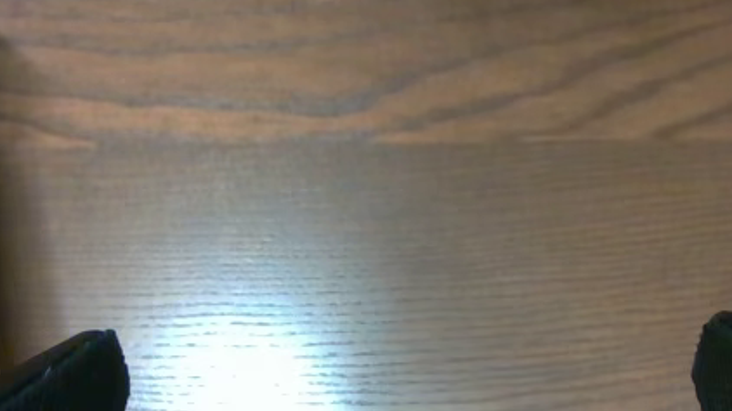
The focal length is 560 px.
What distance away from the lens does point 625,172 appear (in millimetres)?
274

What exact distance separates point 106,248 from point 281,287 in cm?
9.2

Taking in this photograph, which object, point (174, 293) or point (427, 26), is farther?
point (174, 293)

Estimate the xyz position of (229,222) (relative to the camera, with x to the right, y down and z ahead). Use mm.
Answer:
(-69, 8, 292)

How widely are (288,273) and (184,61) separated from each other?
0.390 feet

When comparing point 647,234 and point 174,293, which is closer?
point 647,234

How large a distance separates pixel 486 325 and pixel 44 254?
0.230 m

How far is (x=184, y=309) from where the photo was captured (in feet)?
0.980

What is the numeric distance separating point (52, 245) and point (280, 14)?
0.546 ft

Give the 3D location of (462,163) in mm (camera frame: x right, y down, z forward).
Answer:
(48, -21, 279)

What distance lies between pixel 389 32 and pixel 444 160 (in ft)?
0.228

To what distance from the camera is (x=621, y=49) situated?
267 mm

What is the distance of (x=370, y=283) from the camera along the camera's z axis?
11.42 inches

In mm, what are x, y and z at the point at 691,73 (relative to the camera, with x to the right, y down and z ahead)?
(162, -65, 266)

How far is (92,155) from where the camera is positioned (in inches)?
11.52

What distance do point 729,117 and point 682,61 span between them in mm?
36

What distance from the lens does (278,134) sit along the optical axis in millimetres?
284

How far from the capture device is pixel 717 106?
267 mm

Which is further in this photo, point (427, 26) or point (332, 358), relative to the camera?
point (332, 358)

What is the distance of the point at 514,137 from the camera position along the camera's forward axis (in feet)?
0.906

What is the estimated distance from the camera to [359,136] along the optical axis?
0.282m
